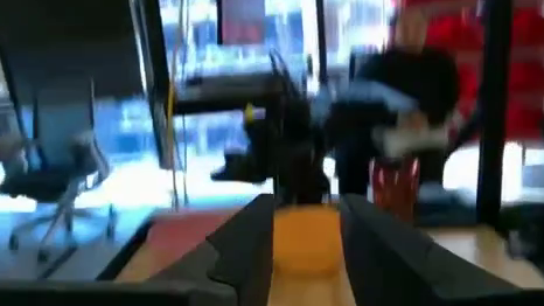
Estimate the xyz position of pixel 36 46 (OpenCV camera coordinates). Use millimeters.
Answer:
(-1546, -702, 2459)

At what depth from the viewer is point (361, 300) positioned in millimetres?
88

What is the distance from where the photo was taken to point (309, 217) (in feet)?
2.120

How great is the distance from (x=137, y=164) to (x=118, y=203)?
1.390 ft

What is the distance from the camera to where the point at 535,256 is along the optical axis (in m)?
0.641

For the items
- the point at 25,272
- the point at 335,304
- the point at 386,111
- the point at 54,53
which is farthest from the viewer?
the point at 54,53

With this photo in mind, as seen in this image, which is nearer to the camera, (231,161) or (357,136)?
(231,161)

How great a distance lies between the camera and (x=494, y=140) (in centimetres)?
71.5

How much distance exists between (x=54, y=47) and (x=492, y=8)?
2.609 m

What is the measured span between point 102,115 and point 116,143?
1.745ft

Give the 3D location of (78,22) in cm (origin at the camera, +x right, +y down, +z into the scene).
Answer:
(-123.7, -83.3, 239.4)

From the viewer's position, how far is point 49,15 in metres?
2.375

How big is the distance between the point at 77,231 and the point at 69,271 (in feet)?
1.720

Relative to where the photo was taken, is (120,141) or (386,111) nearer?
(386,111)

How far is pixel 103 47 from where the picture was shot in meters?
2.469

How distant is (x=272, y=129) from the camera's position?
0.637m

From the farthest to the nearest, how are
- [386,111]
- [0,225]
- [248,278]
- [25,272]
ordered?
1. [0,225]
2. [25,272]
3. [386,111]
4. [248,278]

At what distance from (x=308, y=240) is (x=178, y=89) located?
68.9cm

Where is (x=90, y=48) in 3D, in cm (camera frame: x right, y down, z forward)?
(-119.6, -68.9, 247.1)

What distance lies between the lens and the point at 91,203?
2.789 meters

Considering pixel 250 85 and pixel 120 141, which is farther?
pixel 120 141

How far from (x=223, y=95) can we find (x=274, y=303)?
64.7 centimetres

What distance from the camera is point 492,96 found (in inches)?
27.29
